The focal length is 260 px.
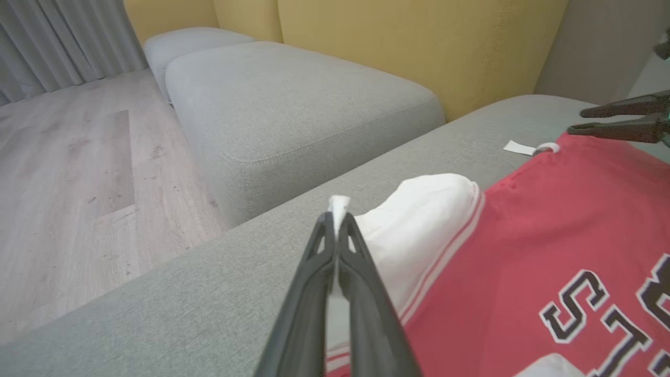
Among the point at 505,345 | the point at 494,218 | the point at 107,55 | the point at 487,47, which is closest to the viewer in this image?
the point at 505,345

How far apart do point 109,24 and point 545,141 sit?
11.544 feet

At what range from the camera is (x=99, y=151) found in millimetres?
1232

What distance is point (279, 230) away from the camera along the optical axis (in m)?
0.26

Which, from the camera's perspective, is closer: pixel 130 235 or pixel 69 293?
pixel 69 293

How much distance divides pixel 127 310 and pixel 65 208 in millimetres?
1085

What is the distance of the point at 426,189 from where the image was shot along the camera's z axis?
6.22 inches

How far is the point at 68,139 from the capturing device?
4.538ft

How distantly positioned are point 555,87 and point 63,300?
147.0cm

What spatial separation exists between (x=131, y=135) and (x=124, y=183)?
0.51 metres

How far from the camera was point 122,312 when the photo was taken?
206 millimetres

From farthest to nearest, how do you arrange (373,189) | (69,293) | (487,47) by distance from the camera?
(69,293)
(487,47)
(373,189)

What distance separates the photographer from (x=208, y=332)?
17.9 centimetres

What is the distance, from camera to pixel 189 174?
1.02m

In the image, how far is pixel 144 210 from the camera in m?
0.87

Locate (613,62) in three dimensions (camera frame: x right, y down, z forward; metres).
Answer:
(0.699, -0.346, 0.597)

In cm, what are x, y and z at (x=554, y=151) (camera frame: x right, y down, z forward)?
(25.8, -5.7, 29.3)

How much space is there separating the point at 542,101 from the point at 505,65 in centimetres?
16.0

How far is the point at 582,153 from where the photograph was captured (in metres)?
0.29

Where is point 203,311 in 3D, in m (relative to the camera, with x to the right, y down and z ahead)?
(-0.102, 0.086, 0.194)

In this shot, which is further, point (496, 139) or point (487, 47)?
point (487, 47)

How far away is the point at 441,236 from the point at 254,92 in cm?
59.3

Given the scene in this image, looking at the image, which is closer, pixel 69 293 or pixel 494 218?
pixel 494 218
